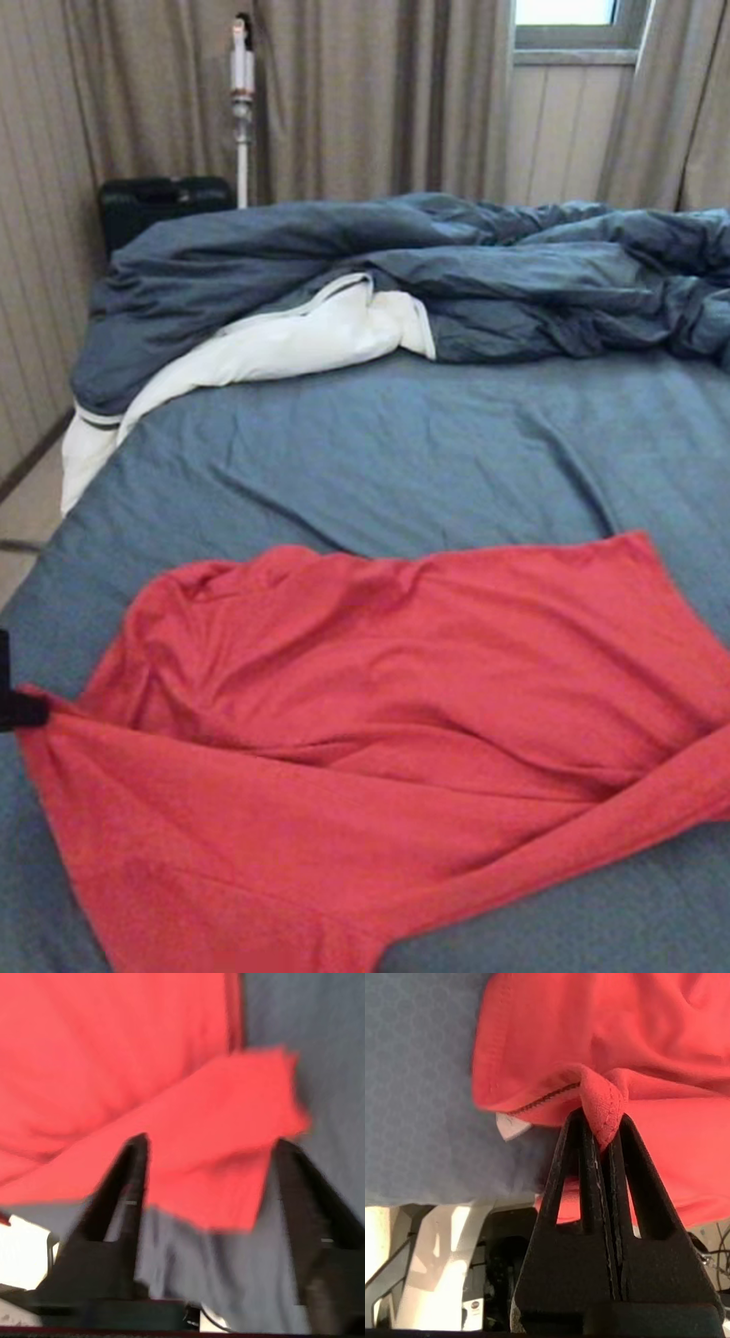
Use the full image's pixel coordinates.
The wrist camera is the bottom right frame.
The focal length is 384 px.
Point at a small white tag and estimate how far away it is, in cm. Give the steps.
Location: (512, 1126)
Edges: (497, 1126), (531, 1126)
Span in pixels = 531 - 497 = 34 px
Actual span ≈ 1.8 cm
Distance = focal length × actual span / span in pixels = 384 × 1.8 / 34 = 20.3 cm
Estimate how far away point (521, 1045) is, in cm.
17.9
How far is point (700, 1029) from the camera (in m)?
0.213
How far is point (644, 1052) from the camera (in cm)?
20.8
